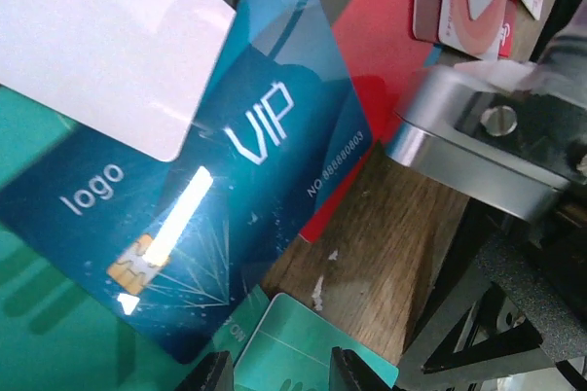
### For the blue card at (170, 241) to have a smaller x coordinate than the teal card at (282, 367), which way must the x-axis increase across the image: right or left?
right

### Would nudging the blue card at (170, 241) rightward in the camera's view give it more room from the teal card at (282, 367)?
no

